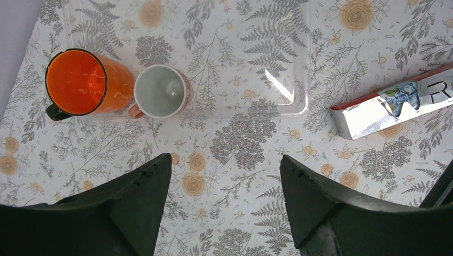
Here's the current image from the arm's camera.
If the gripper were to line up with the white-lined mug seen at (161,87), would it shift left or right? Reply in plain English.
From what I can see, left.

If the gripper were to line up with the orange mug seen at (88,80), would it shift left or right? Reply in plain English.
From what I can see, left.

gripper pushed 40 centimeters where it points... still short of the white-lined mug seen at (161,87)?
No

